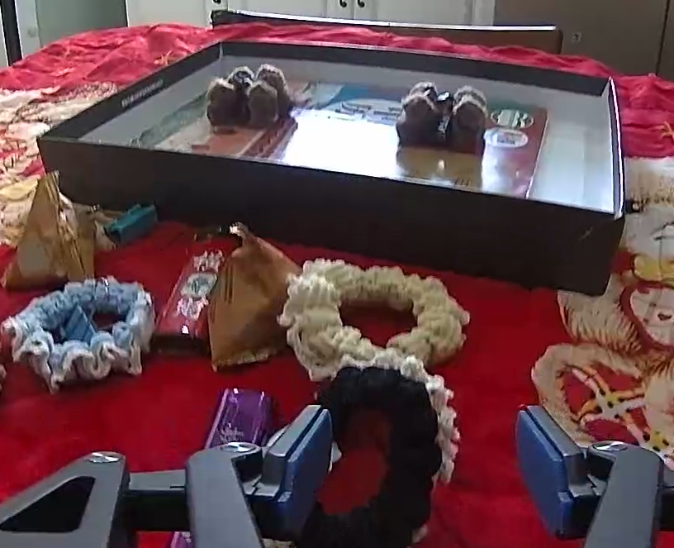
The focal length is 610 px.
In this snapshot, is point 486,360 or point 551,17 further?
point 551,17

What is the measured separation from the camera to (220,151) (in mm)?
380

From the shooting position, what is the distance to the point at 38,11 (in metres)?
1.902

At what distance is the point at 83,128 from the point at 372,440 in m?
0.291

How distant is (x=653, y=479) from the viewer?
0.077m

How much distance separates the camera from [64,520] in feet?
0.258

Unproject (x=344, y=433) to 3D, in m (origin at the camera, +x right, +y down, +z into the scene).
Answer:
(0.002, 0.049, 0.185)

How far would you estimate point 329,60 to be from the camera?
0.466 meters

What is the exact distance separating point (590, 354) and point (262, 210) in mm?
164

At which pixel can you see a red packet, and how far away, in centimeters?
(194, 298), 24.9 centimeters

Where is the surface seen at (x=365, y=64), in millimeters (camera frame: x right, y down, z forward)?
(19, -161, 457)

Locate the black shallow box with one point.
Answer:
[347,212]

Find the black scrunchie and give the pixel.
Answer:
(376,459)

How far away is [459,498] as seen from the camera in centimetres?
17.4

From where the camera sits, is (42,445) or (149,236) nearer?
(42,445)

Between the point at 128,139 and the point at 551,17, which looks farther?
the point at 551,17

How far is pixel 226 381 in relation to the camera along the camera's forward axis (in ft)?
0.732

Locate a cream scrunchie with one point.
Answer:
[372,319]

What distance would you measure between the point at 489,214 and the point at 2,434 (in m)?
0.212

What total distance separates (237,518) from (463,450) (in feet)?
0.423

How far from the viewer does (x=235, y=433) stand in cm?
19.2
